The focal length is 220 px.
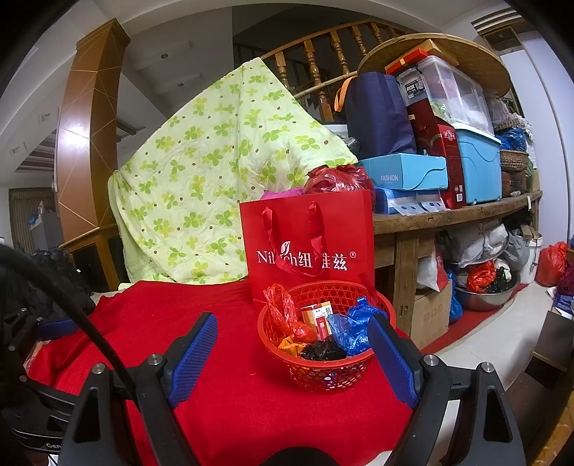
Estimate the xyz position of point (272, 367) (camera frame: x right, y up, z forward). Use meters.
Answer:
(-0.040, -0.242, 0.421)

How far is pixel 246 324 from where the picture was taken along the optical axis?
1.968 feet

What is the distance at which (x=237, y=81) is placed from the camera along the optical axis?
107.6 centimetres

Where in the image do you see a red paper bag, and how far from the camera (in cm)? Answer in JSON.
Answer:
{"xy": [309, 247], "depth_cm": 49.8}

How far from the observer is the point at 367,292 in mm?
420

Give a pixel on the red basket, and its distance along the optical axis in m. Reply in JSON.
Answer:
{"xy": [325, 376], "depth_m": 0.303}

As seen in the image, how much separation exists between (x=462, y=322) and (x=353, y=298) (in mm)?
929

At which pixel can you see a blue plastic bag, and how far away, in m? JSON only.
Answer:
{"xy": [350, 328], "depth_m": 0.314}

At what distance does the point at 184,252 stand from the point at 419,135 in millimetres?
1238

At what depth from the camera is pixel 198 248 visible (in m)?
1.150

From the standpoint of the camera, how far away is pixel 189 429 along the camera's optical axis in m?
0.263

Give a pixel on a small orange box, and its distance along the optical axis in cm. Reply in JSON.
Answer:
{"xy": [318, 317], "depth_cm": 41.3}

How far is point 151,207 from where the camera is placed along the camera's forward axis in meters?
1.106

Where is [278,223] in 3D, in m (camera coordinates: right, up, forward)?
(-0.029, 0.070, 0.525)

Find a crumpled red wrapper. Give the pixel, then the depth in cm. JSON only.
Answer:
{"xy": [283, 312], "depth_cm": 41.5}

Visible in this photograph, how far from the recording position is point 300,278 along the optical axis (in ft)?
1.754

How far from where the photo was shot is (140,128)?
2.911 meters

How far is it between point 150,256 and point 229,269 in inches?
18.02

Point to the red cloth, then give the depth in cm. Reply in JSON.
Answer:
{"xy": [233, 405], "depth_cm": 32.5}

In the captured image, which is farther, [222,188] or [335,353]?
[222,188]

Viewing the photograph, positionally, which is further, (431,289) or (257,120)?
(257,120)

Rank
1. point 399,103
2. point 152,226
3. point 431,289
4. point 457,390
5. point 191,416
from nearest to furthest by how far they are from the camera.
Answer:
point 457,390
point 191,416
point 399,103
point 431,289
point 152,226

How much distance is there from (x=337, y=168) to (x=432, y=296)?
0.641m
